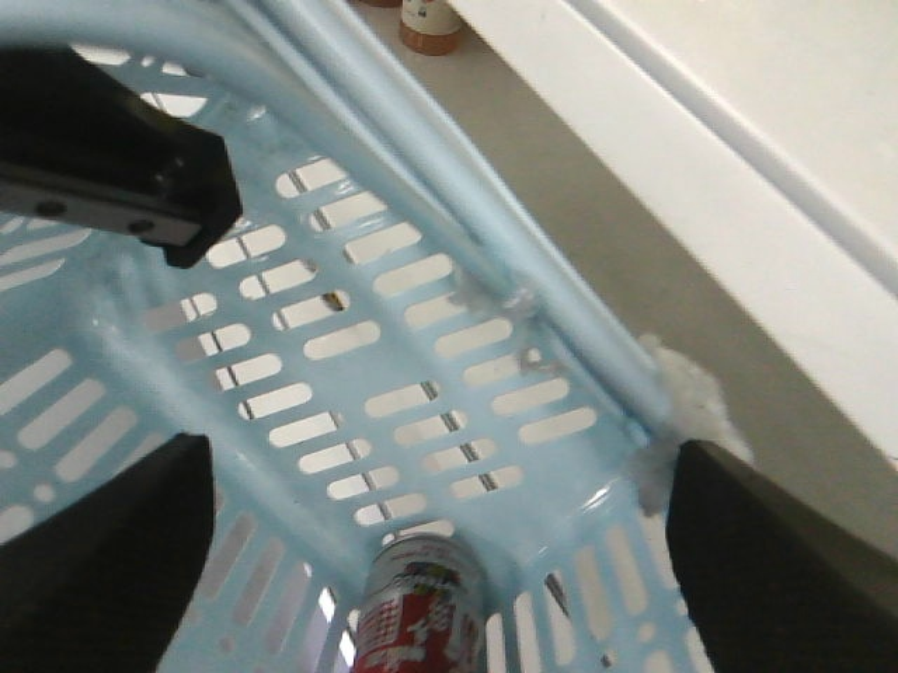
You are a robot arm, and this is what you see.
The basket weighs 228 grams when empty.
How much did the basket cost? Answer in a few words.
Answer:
Can't tell from the photo.
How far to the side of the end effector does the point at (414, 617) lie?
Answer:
14 mm to the left, more or less.
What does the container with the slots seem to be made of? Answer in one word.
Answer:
Plastic
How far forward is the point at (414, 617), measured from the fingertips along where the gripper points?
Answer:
Around 127 mm forward.
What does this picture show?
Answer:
A light blue slotted basket with a red can inside it, seen between dark gripper parts, next to a white surface.
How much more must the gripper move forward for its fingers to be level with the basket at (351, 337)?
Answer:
Approximately 181 mm.
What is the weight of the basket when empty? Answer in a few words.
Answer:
228 grams
